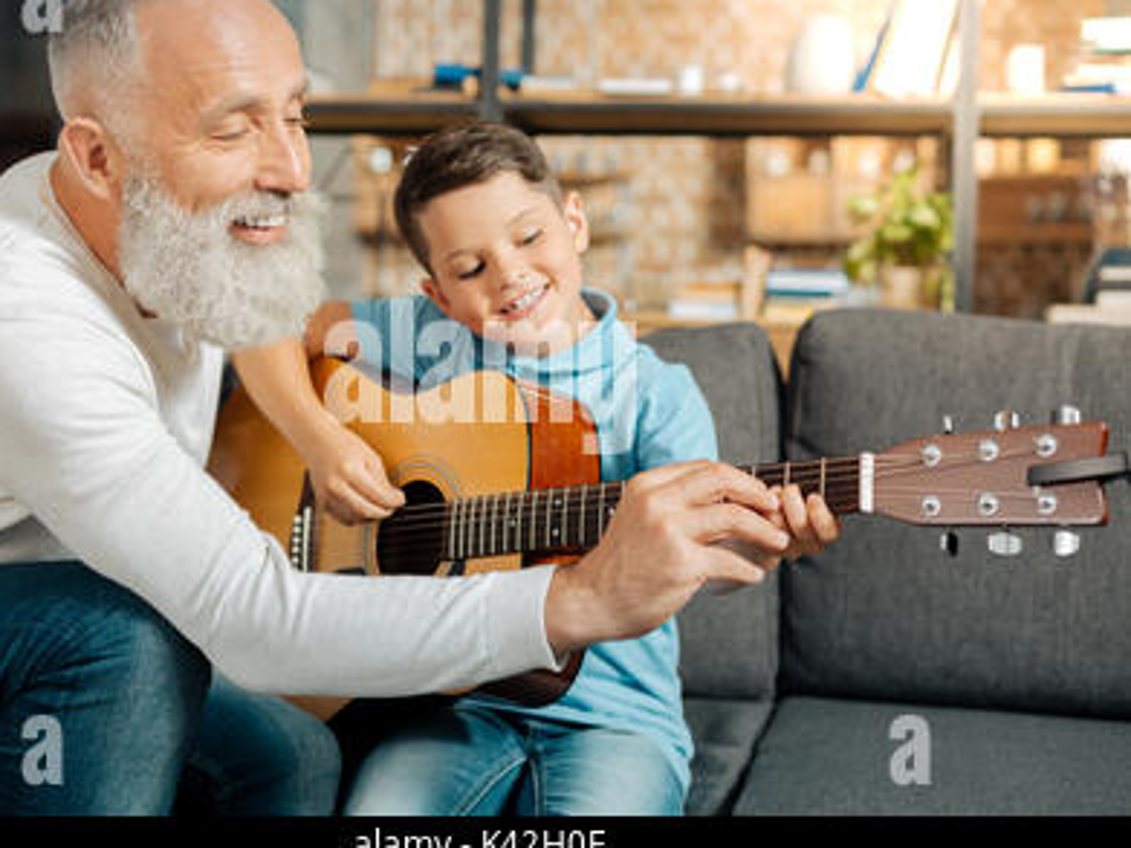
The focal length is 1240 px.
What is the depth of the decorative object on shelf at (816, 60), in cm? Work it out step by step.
Edge pixels: (820, 12), (820, 97)
True span ≈ 17.2 cm
Apparent span = 97 - 12 = 85 px
Distance = focal length * true span / apparent span = 1240 * 17.2 / 85 = 250.9 cm
